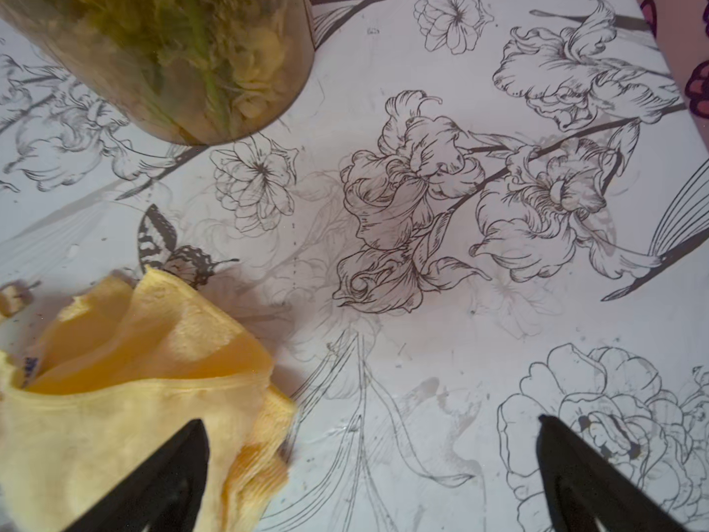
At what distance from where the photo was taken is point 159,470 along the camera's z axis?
7.5cm

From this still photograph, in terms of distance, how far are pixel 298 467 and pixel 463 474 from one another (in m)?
0.089

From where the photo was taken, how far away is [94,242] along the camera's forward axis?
0.689 feet

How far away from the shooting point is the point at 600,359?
0.622 ft

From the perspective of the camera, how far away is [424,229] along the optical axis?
0.206m

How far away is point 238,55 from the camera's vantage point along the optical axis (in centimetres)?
16.5

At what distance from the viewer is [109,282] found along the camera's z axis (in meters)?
0.198

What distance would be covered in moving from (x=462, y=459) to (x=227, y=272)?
0.541 feet

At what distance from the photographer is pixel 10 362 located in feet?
0.525

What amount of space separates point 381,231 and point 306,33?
12.3 cm

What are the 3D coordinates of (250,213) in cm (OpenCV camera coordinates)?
(-6.4, -3.1, 21.1)

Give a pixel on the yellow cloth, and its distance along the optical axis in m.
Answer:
[109, 378], 0.167 m

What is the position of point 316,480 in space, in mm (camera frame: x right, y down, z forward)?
(-20, 105, 185)

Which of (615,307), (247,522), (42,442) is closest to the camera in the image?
(42,442)

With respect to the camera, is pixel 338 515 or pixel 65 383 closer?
pixel 65 383

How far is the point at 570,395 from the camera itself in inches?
7.36

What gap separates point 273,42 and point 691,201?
0.892ft

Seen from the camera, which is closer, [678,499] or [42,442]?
[42,442]
